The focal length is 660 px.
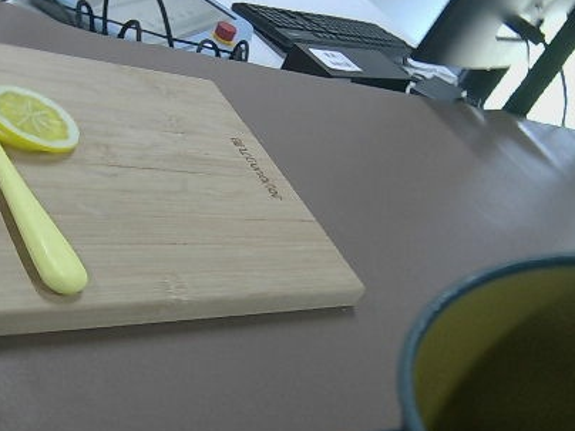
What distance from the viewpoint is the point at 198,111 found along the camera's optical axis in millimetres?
502

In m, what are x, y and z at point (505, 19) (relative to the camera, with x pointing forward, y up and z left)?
(0.972, 0.278, -0.309)

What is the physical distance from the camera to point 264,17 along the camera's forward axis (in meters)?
1.086

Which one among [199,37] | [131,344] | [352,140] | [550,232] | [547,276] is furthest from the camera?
[199,37]

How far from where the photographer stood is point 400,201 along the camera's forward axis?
599mm

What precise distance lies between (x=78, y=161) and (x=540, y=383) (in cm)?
29.4

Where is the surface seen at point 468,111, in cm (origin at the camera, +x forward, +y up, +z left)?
(93.9, 14.3, -25.0)

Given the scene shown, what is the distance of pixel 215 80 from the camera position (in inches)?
23.79

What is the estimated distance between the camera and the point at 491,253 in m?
0.612

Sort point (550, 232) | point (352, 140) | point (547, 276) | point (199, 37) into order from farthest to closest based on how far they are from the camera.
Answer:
point (199, 37) → point (550, 232) → point (352, 140) → point (547, 276)

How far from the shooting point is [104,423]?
274 millimetres

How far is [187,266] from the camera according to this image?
1.163ft

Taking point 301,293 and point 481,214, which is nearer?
point 301,293

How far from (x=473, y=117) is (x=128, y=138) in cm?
62.6

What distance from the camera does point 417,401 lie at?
0.437ft

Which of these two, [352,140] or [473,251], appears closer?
[473,251]

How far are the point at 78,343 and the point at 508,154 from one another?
0.706m

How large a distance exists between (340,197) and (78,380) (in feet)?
1.015

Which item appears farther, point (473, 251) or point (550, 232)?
point (550, 232)

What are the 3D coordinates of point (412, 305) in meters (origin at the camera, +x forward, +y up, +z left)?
(0.474, -0.064, -0.088)

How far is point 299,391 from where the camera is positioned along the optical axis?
1.148ft

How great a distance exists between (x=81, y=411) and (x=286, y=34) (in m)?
0.873

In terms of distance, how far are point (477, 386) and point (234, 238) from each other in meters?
0.255
